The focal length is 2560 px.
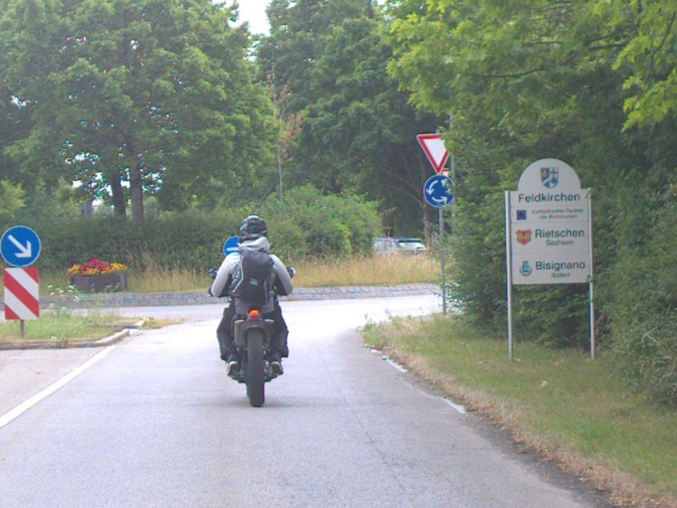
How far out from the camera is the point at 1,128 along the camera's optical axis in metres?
67.0

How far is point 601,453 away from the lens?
1787 cm

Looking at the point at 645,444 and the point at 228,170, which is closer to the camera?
the point at 645,444

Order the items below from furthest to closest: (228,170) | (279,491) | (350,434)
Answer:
(228,170)
(350,434)
(279,491)

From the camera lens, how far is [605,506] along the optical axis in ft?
49.4

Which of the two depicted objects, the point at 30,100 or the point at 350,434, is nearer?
the point at 350,434

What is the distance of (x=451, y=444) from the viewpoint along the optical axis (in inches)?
765

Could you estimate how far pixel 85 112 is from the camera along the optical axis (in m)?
67.7

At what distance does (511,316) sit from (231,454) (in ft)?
66.2

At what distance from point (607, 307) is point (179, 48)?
27.3 metres

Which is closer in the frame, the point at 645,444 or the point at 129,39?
the point at 645,444

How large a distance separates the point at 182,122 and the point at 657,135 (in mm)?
40820

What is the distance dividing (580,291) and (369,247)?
31265 millimetres

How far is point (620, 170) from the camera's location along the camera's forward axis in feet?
95.0

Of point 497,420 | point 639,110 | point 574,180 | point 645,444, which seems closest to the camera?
point 645,444

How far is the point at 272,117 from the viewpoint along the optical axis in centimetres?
6223

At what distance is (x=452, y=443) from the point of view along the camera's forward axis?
774 inches

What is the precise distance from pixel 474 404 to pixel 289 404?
177 centimetres

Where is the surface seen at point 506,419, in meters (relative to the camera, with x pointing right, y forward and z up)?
(1.47, 22.45, -1.44)

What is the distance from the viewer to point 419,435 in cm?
2054

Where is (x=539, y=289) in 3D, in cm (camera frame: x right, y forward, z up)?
(279, 3573, -49)

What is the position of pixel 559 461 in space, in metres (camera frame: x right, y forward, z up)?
(1.54, 17.91, -1.44)

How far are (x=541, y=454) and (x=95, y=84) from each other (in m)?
43.0
